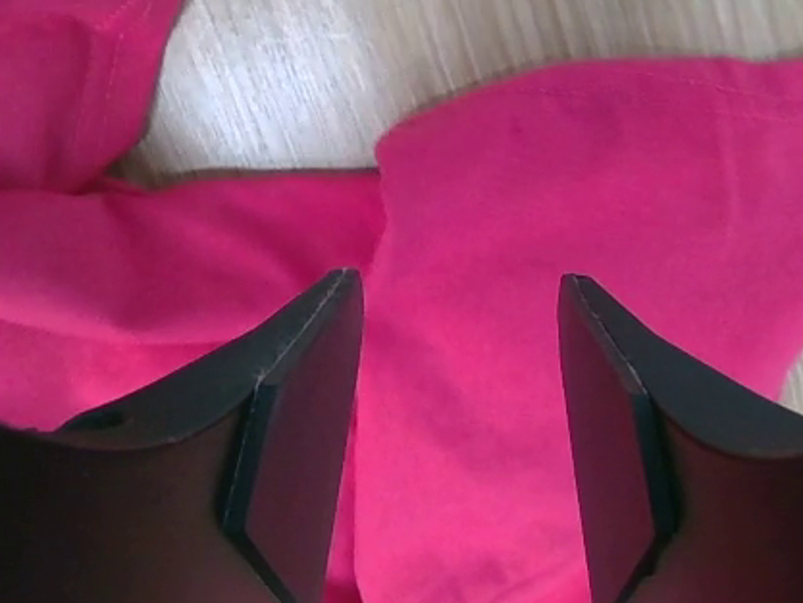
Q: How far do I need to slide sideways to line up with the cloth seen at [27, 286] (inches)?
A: left 3.8 in
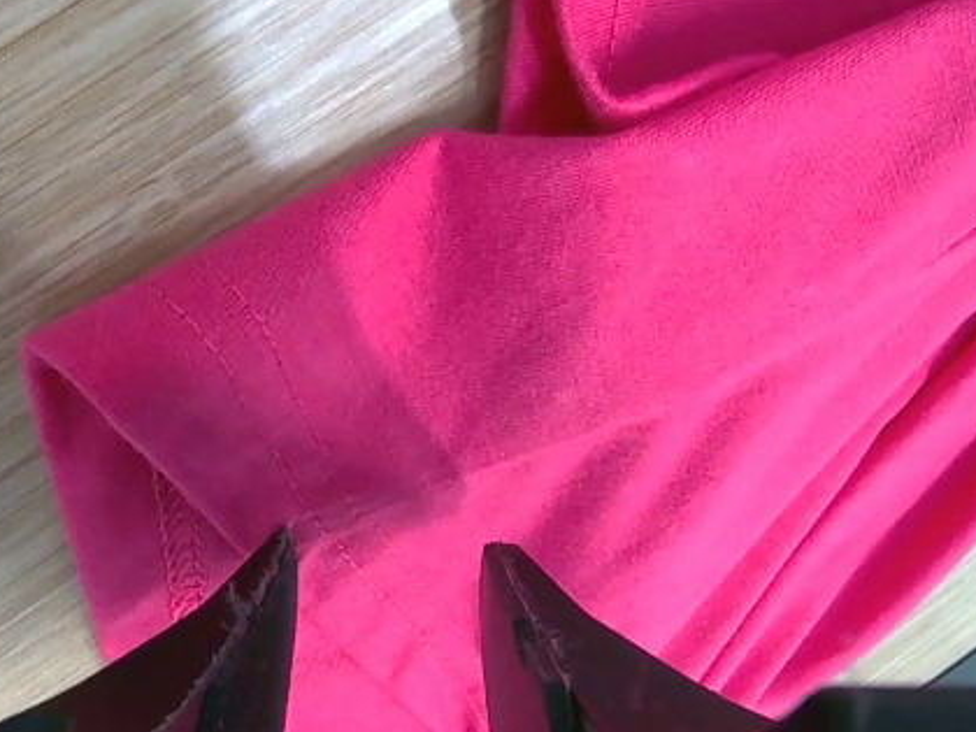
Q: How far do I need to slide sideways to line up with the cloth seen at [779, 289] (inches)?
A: right 2.3 in
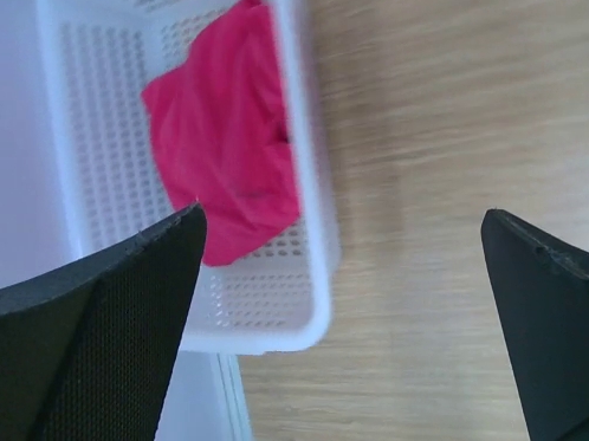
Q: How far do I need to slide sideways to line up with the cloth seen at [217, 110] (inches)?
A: left 4.8 in
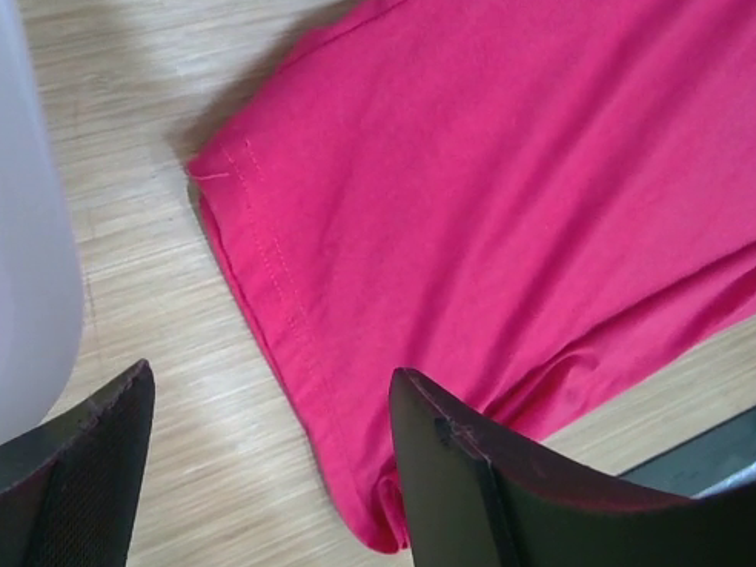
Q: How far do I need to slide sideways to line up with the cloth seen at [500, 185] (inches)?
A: right 3.8 in
